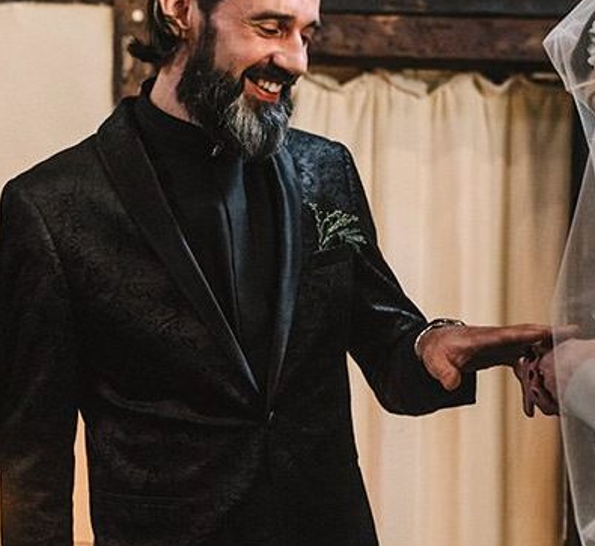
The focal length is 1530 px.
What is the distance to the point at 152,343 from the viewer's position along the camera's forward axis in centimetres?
226

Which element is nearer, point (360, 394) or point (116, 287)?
point (116, 287)

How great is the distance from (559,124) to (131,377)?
223 cm

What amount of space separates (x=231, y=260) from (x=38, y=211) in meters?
0.30

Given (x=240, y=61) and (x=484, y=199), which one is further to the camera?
(x=484, y=199)

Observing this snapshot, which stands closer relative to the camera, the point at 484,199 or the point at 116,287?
the point at 116,287

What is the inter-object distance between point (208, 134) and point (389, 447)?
6.37ft

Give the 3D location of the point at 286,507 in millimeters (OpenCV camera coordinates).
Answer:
(-15, 347, 2262)

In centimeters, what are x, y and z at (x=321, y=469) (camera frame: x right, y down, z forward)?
(4, 30, 232)

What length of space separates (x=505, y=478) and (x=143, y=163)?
2142mm

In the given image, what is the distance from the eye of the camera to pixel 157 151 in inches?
95.5

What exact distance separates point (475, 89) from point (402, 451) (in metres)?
0.99

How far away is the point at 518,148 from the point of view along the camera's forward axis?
422 cm

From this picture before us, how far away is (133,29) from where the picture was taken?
13.3ft

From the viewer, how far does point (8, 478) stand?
230 cm

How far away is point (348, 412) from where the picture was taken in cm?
243

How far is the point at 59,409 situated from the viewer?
228 cm

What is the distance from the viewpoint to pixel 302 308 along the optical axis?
91.9 inches

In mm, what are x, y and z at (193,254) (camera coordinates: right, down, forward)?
(-158, -29, 2325)

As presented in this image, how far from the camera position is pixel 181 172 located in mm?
2406

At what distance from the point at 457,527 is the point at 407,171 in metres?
0.98
